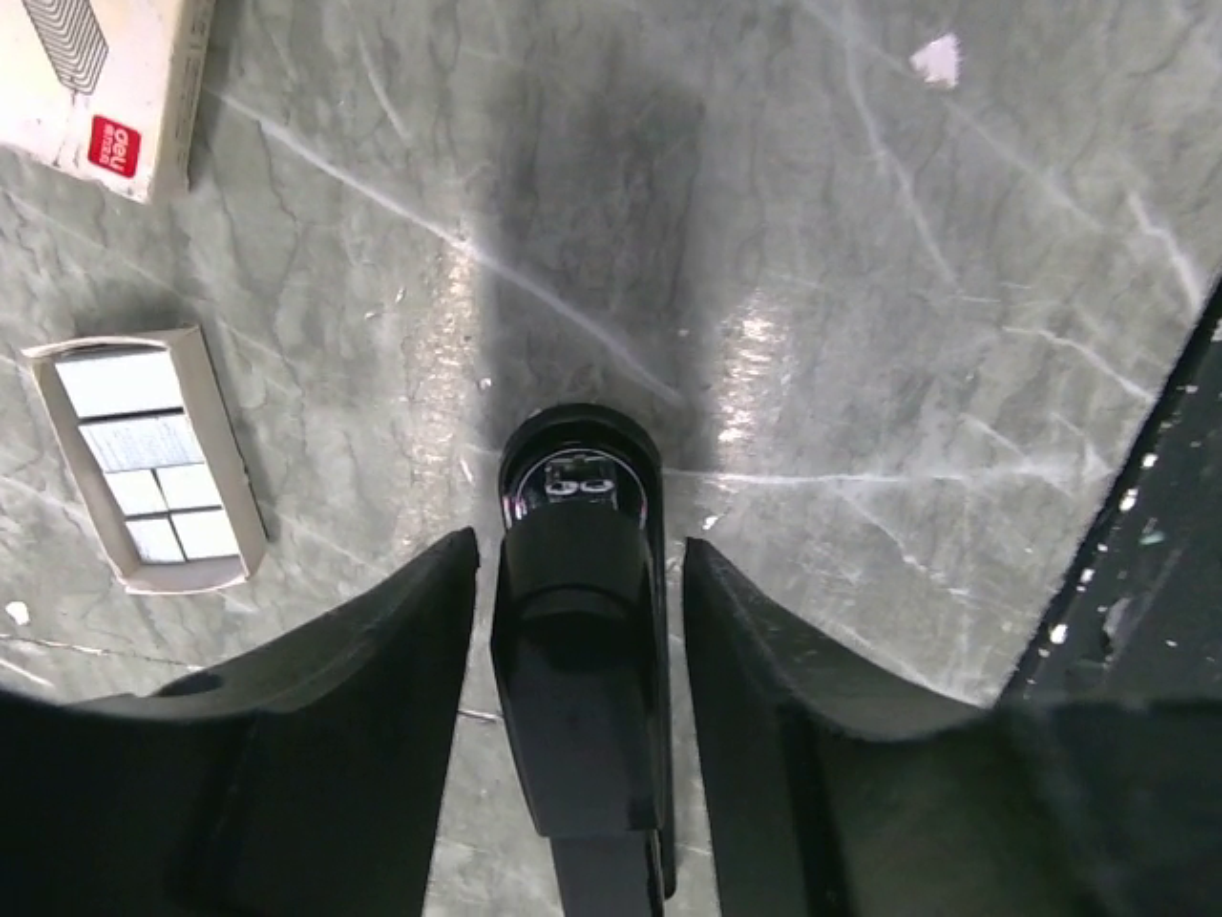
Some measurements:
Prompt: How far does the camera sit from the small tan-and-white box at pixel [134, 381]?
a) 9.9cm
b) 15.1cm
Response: b)

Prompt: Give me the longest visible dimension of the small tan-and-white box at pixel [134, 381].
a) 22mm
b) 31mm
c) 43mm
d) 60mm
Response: d)

